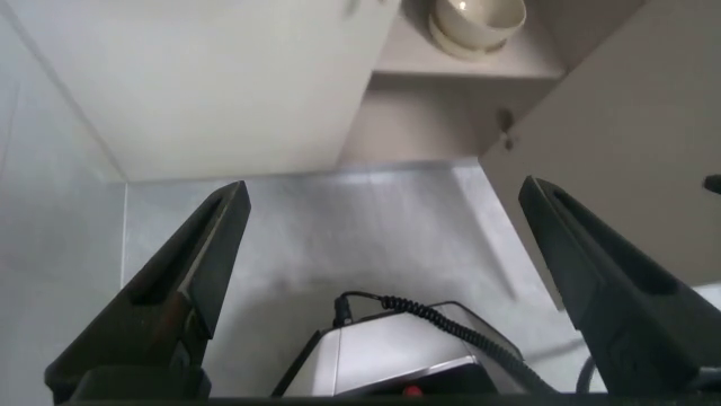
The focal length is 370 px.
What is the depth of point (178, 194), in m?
0.795
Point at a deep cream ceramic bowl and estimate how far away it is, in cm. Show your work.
Position in the image: (466, 29)
Edges: (436, 25), (522, 25)
Size in pixels = 522 - 436 = 86 px
True size ~ 13.0 cm
Depth = focal length * true size / size in pixels = 370 * 13.0 / 86 = 55.9 cm
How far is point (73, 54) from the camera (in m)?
0.424
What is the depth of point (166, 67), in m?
0.467
